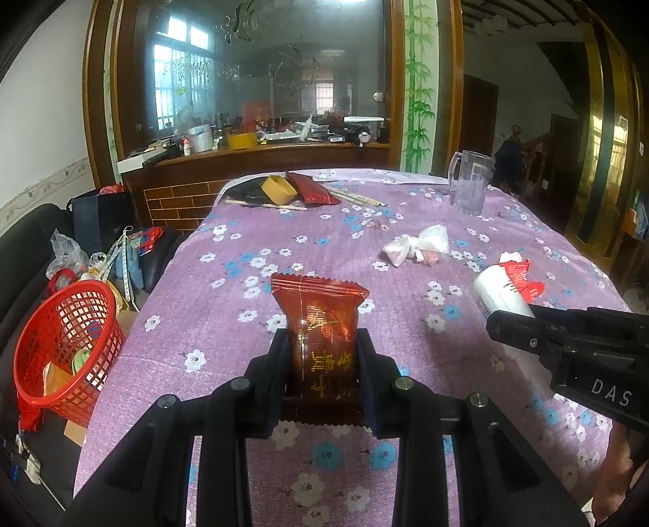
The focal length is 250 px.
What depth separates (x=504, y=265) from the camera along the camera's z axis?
301 mm

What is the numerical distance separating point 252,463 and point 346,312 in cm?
13.9

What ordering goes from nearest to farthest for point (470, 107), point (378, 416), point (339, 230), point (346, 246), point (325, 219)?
1. point (378, 416)
2. point (346, 246)
3. point (339, 230)
4. point (325, 219)
5. point (470, 107)

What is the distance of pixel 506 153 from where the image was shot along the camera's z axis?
84.19 inches

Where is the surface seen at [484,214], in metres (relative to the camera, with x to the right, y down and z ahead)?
(0.412, -0.130, 0.542)

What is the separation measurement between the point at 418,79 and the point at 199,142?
95.6cm

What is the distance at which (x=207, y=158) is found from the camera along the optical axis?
81.8cm

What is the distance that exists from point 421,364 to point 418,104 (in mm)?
1076

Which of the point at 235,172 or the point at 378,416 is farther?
the point at 235,172

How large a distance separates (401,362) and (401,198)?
18.02 inches

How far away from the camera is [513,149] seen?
6.825ft

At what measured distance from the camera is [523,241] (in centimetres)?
42.3

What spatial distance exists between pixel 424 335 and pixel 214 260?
11.75 inches

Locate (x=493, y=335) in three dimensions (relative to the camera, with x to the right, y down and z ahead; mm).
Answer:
(103, 43, 122)

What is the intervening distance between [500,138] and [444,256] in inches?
196.13

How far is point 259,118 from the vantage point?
35.37 inches

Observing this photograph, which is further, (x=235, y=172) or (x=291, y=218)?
(x=235, y=172)

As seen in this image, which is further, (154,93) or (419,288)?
(154,93)

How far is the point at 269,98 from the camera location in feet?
2.814

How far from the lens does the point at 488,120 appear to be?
130.22 inches

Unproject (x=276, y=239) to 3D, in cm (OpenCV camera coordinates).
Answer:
(-7.9, -3.9, 40.2)

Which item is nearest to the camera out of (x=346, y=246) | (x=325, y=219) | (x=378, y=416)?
(x=378, y=416)

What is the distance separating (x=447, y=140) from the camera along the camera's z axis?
34.28 inches
